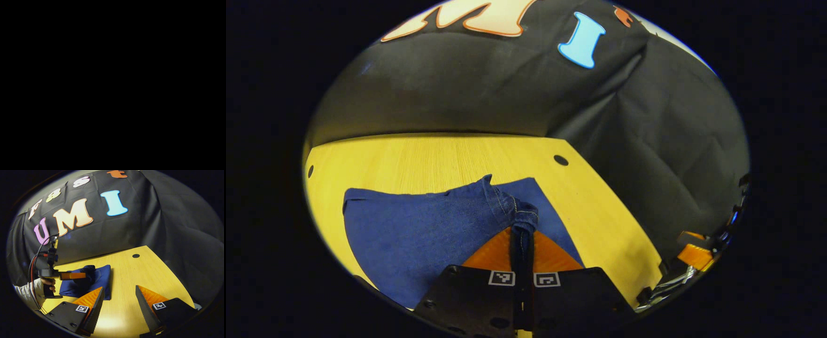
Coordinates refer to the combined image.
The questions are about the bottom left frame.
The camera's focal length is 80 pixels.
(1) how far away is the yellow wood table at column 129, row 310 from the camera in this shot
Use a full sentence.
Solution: Relative to the camera, the yellow wood table at column 129, row 310 sits at a depth of 7.8in.
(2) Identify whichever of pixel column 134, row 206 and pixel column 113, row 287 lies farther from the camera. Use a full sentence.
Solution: Of pixel column 134, row 206 and pixel column 113, row 287, the more remote from the camera is pixel column 134, row 206.
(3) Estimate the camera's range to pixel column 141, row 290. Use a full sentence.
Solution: The camera's distance to pixel column 141, row 290 comes out to 4.5in.
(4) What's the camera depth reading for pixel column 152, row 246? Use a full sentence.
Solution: From the lens, pixel column 152, row 246 is about 25.5in away.
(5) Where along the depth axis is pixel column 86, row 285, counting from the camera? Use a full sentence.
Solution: Seen from the camera, pixel column 86, row 285 lies at a depth of 13.5in.
